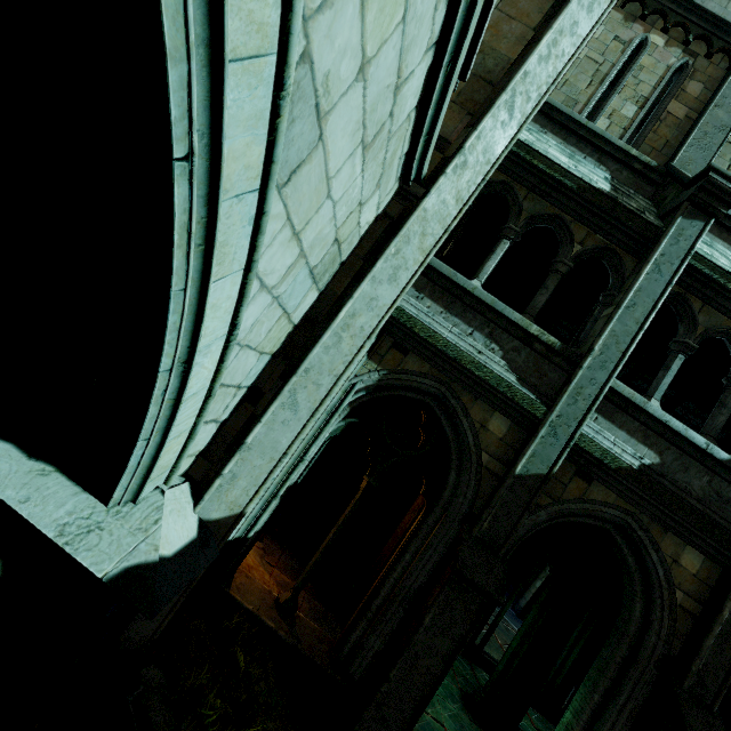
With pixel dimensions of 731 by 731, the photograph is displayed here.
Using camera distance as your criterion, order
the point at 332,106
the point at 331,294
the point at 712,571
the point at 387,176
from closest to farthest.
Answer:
the point at 332,106
the point at 387,176
the point at 331,294
the point at 712,571

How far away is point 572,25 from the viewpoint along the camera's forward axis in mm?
4496

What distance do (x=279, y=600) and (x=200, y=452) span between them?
114 inches

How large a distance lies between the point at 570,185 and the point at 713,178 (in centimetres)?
184

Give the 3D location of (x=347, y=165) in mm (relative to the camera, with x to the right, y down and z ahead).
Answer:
(-130, -1475, 2689)

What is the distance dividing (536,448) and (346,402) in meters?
2.72

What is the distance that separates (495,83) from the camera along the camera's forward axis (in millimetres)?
4438

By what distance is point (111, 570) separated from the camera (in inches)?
106

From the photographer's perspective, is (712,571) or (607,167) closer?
(712,571)

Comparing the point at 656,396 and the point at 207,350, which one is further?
the point at 656,396

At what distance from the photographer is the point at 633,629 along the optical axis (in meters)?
5.21

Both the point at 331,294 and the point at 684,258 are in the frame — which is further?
the point at 684,258

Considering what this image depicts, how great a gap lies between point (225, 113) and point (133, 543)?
308 centimetres

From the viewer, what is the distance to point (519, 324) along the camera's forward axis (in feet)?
17.5

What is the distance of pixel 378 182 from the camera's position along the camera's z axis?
3518mm

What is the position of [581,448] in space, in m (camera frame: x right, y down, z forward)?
(3.00, 1.15, 5.06)

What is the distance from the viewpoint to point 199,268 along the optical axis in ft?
6.57

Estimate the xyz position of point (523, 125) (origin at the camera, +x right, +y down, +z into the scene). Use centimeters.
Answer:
(196, -298, 452)

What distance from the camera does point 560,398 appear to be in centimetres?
509

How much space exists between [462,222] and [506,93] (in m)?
5.54

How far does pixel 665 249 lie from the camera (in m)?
5.39

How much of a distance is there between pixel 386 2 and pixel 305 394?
3.11 m

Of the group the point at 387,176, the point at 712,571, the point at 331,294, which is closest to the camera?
the point at 387,176
